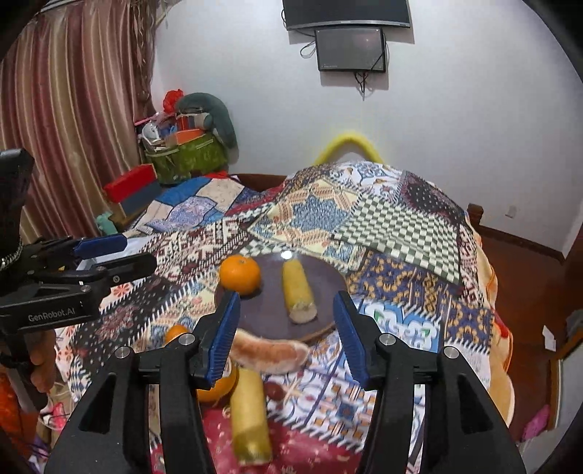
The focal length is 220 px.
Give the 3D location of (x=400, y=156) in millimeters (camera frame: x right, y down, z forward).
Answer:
(728, -536, 1208)

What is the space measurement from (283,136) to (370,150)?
608 millimetres

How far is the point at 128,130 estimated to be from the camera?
1.329 metres

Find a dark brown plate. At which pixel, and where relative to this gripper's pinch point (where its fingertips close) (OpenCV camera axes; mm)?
[270, 321], offset (-21, 71, 163)

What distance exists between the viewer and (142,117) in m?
1.495

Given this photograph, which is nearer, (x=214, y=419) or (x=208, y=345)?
(x=208, y=345)

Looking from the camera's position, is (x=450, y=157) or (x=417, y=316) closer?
(x=417, y=316)

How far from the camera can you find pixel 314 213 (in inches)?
20.52

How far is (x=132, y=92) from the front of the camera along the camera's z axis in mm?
1268

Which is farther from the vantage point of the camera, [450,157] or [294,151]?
[294,151]

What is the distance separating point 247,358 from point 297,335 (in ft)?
0.220

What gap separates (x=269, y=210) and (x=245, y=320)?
0.271m

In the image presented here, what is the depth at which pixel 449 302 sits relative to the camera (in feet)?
0.886

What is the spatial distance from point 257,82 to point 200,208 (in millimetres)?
1020

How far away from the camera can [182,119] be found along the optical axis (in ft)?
4.582

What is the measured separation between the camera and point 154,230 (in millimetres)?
764

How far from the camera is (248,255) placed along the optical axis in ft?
1.395

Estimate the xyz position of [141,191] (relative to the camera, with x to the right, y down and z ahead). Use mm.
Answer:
(-747, -262, 982)

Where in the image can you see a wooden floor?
[528, 292]
